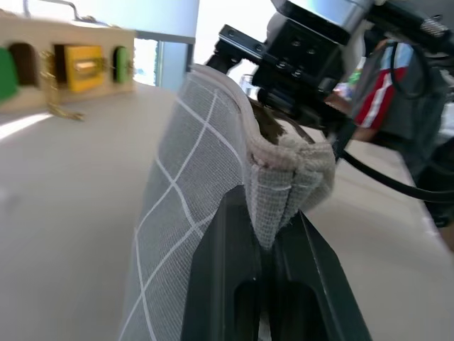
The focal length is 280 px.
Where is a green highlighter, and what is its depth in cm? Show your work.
Position in the image: (8, 74)
Edges: (9, 52), (9, 98)
Size in pixels = 98 − 52 = 46 px
Physical size ≈ 6.4 cm
Depth = focal length × physical size ÷ size in pixels = 280 × 6.4 ÷ 46 = 39.0 cm
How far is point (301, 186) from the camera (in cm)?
6.2
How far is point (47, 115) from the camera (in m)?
0.429
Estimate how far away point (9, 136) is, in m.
0.352
